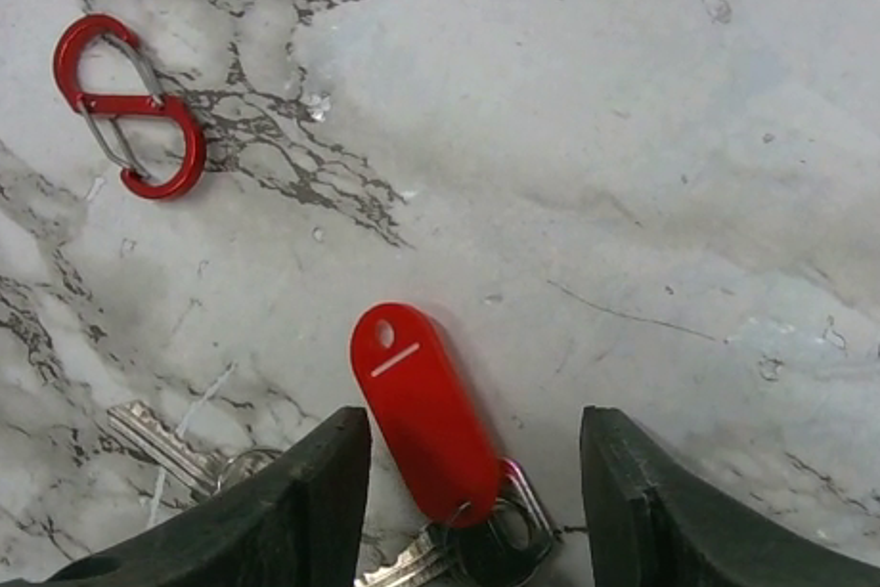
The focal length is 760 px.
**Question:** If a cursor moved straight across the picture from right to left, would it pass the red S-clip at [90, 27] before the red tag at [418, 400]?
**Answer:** no

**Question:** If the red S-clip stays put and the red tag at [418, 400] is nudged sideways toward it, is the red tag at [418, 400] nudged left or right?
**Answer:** left

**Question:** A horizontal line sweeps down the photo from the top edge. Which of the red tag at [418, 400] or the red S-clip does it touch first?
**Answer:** the red S-clip

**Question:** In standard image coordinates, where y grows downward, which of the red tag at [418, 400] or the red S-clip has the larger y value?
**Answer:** the red tag

